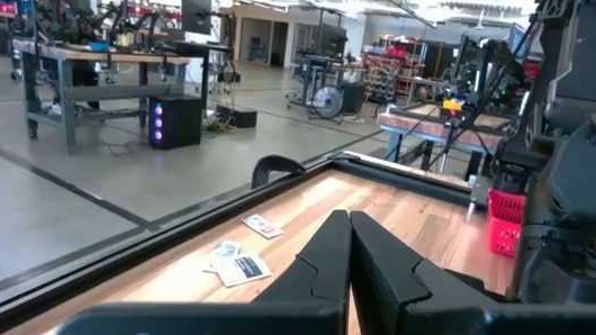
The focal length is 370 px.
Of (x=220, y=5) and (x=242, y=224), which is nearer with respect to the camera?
(x=242, y=224)

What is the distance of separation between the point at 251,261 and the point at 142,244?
0.13 meters

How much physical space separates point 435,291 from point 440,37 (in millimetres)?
4997

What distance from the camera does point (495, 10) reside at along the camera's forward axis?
415.6cm

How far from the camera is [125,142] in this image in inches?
146.79

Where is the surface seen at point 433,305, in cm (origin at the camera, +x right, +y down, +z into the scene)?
(2.1, 2.1, 5.5)

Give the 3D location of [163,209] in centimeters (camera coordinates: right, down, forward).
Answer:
(-87.9, 27.8, 244.4)

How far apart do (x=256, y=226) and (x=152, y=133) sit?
3270 millimetres

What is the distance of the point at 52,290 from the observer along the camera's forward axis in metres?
0.35

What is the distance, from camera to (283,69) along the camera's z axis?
16.934 feet

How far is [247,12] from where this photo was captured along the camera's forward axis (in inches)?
190.34

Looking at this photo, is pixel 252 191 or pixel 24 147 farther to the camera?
pixel 24 147

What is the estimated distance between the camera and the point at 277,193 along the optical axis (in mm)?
664

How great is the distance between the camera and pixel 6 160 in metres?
3.03

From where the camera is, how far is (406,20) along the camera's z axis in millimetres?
4500

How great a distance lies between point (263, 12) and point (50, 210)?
11.628ft

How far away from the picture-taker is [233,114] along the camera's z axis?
14.177ft

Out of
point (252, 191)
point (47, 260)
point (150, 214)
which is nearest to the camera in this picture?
point (252, 191)

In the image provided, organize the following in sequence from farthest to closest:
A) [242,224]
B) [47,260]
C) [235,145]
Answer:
[235,145], [47,260], [242,224]

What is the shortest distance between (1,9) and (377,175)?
5.05 metres

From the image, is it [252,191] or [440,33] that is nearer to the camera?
[252,191]

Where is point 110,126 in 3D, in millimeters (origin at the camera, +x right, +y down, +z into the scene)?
(-2040, -448, 4089)

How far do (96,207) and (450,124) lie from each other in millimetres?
2202
